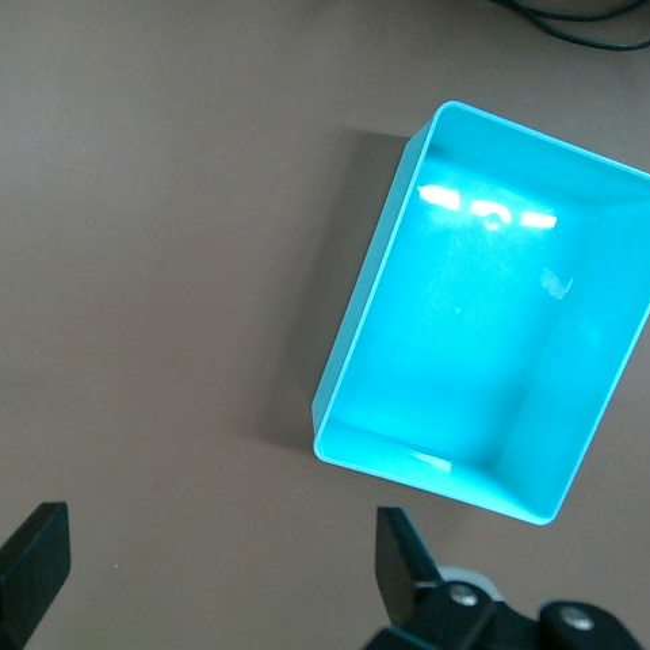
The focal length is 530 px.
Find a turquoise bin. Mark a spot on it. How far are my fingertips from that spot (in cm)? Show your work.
Where the fingertips would meet: pixel (227, 518), depth ≈ 16.4 cm
Turquoise bin: pixel (522, 253), depth ≈ 54.0 cm
Ahead = object depth - fingertip depth = 54.0 - 16.4 = 37.6 cm
Right of the fingertips ≈ 28.0 cm
Down from the fingertips ≈ -13.6 cm
Straight-line distance = sqrt(ahead^2 + right^2 + down^2) = sqrt(37.6^2 + 28.0^2 + (-13.6)^2) = 48.8 cm
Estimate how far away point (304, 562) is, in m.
0.590
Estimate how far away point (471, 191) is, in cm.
52.7
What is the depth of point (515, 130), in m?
0.418
